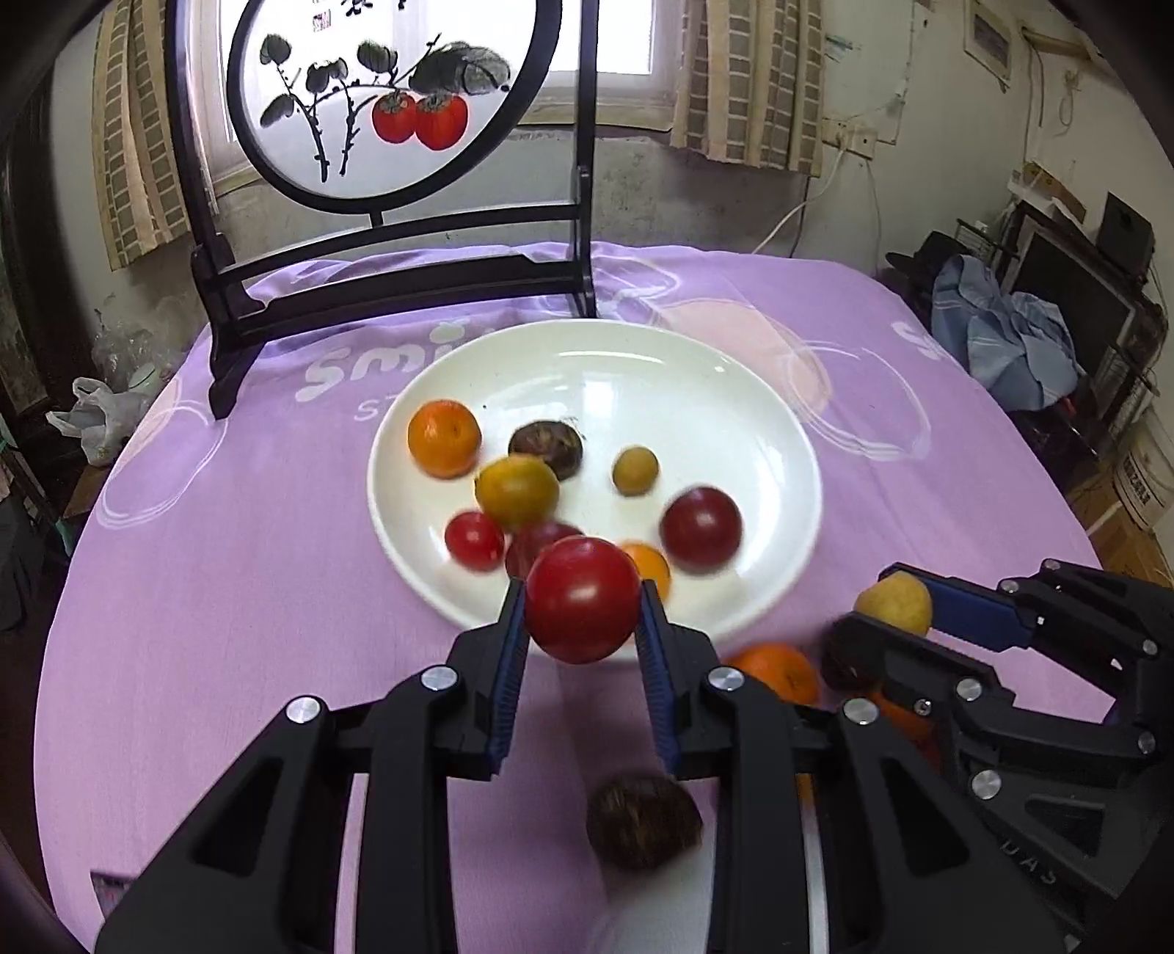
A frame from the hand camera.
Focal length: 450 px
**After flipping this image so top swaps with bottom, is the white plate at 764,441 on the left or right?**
right

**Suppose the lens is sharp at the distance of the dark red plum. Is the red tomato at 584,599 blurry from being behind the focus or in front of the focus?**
in front of the focus

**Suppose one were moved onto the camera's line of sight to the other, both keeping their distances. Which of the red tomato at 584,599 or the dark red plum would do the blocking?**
the red tomato

